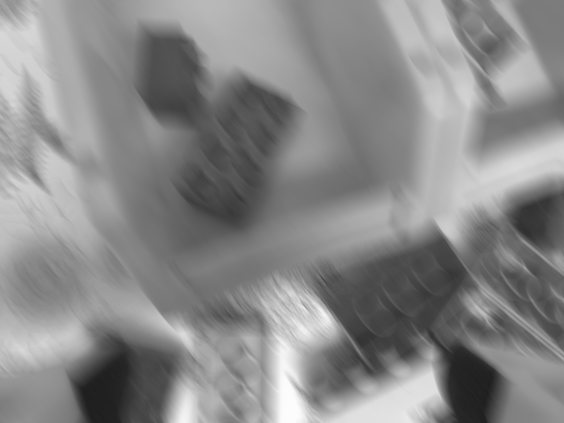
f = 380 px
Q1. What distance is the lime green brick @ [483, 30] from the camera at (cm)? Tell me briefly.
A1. It's 17.8 cm away.

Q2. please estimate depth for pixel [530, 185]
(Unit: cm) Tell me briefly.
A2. I'd estimate 16.7 cm.

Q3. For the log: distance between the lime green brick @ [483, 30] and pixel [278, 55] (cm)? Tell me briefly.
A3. Estimated: 10.0 cm.

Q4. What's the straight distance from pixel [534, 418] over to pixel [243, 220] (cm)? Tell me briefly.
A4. I'd say 14.7 cm.

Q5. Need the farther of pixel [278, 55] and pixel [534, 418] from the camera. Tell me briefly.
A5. The more distant is pixel [278, 55].

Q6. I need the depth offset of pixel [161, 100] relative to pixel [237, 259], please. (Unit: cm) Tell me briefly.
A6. Pixel [161, 100] sits 3.0 cm further back.

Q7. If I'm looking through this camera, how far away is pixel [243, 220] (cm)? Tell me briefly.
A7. That's 19.1 cm.

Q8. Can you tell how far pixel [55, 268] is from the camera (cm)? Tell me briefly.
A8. Somewhere near 18.4 cm.

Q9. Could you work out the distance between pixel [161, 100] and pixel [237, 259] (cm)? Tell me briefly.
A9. About 8.4 cm apart.

